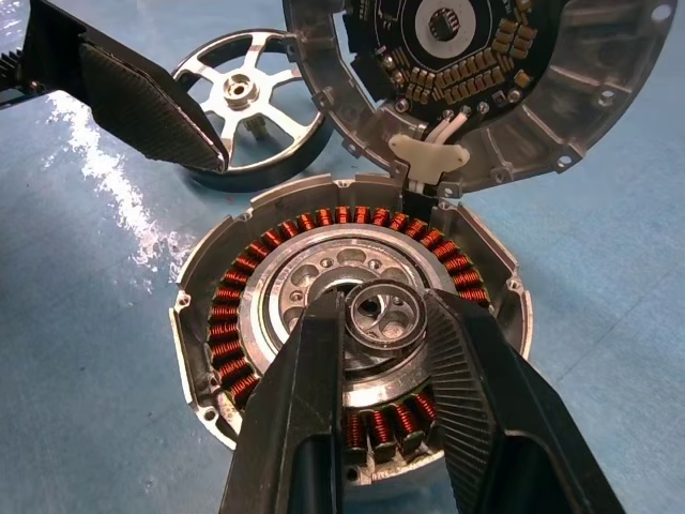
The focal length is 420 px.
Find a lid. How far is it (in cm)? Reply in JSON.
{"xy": [527, 80], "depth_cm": 10.3}
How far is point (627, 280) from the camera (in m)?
0.150
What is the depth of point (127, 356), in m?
0.147
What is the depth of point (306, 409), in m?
0.062
